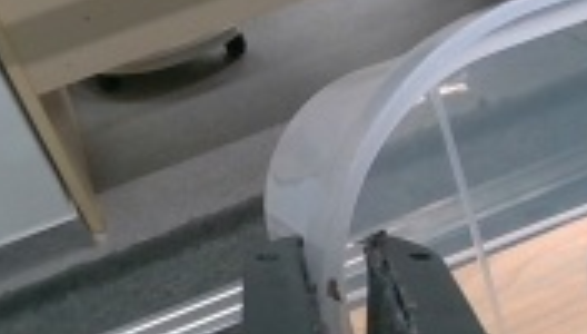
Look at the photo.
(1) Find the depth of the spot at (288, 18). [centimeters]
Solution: around 200.0 cm
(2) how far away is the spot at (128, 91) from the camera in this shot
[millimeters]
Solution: around 1854 mm
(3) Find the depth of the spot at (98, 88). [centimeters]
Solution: around 189.3 cm
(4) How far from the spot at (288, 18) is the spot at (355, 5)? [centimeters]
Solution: around 18.0 cm
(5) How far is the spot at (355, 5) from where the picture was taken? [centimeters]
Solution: around 198.8 cm
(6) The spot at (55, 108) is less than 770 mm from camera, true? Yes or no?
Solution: no
